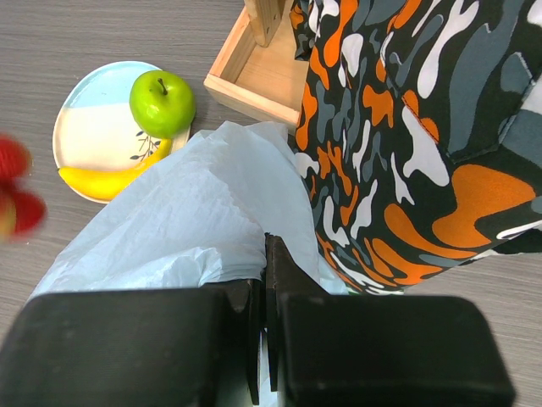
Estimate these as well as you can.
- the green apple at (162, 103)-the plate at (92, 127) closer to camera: green apple
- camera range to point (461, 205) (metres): 0.13
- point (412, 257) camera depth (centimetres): 19
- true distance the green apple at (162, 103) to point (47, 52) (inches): 11
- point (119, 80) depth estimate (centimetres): 48
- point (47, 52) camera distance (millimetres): 515
